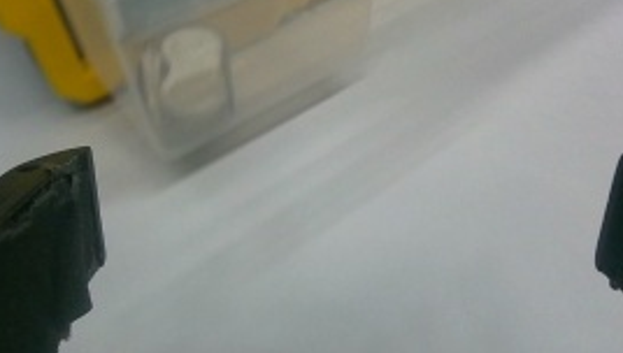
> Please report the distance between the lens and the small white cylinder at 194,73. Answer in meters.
0.190
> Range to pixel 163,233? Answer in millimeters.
215
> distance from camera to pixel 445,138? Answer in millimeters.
243
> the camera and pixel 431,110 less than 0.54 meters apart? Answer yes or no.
Yes
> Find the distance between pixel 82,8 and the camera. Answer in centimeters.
17.7
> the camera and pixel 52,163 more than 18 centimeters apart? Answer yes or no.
No
